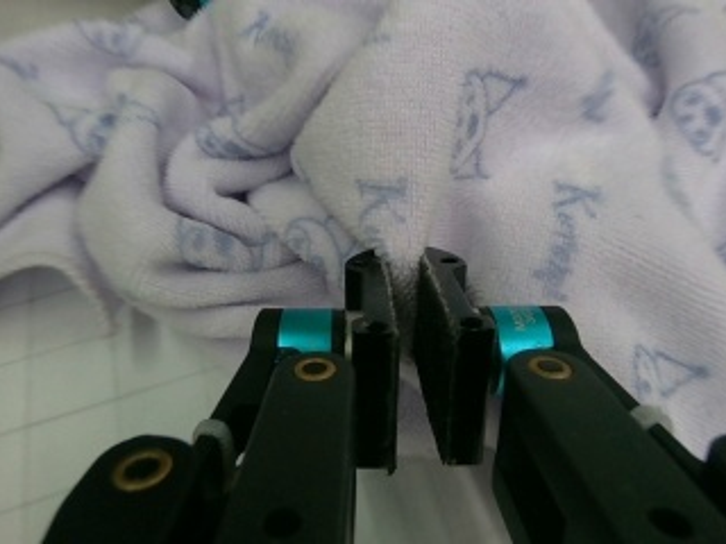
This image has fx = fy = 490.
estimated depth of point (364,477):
11.7 cm.
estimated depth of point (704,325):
9.7 cm.
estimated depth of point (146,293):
12.1 cm.
